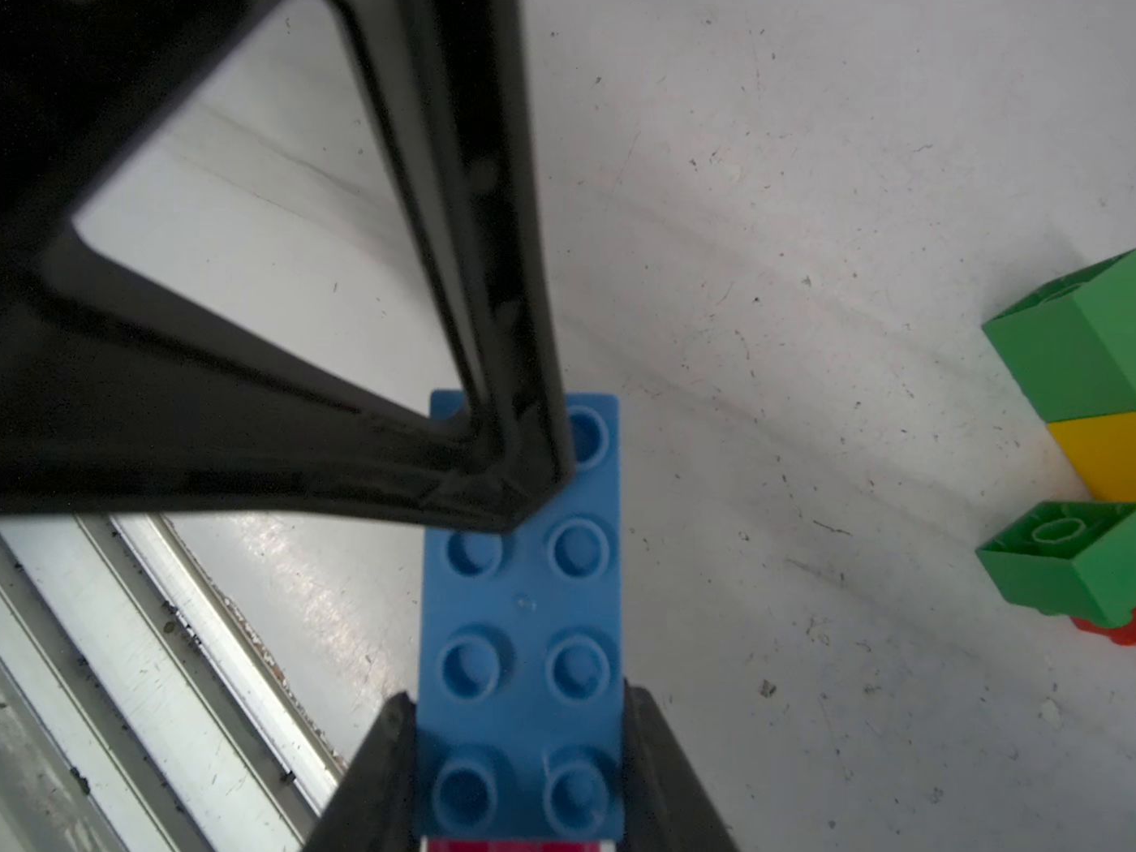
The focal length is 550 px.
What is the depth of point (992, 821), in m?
0.176
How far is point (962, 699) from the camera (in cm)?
18.1
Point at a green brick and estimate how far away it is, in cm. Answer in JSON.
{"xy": [1081, 560], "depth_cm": 15.9}
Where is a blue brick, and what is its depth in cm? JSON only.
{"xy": [523, 597], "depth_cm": 8.6}
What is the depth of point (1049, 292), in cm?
18.6
